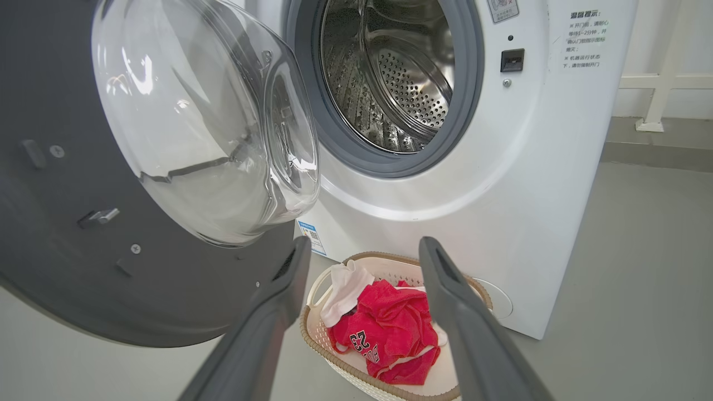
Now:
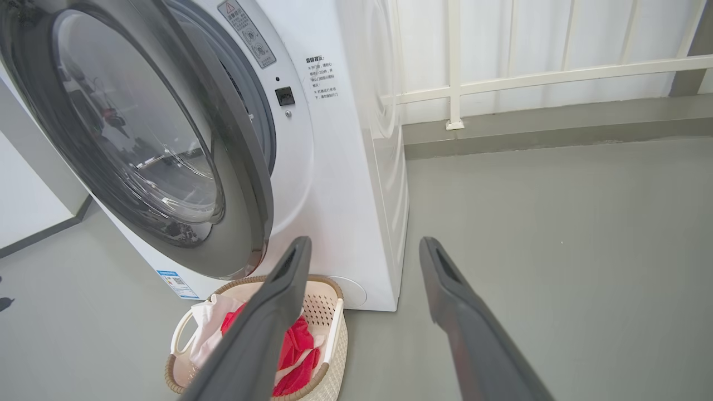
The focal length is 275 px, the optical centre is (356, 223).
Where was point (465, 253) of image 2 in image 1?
[645, 295]
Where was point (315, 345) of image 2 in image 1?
[438, 343]
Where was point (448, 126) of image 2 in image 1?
[639, 125]
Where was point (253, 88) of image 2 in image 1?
[472, 47]
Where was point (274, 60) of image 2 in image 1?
[516, 13]
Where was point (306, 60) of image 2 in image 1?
[571, 15]
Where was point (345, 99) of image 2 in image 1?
[607, 72]
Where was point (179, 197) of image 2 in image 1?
[344, 159]
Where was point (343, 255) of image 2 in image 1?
[504, 260]
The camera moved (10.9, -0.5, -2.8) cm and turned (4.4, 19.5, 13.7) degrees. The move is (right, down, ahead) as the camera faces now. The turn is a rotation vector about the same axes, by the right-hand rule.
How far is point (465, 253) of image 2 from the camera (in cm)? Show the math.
Same point in image 1: (645, 295)
Lens distortion: too large to triangulate
Depth ≈ 68.5 cm
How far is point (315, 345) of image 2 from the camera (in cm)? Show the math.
Same point in image 1: (438, 343)
Lens distortion: small
Corrected for the turn = (438, 343) rotated by (-4.4, -19.5, -13.7) degrees = (372, 350)
Parallax in x = 372 − 315 = 57 px
Pixels from centre = 372 − 356 = 16 px
Depth = (focal length × move right − pixels from centre × move ahead) / parallax = (275 × 10.9 − 16 × (-2.8)) / 57 = (2997.5 − (-44.8)) / 57 = 3042.3 / 57 = 53.4 cm
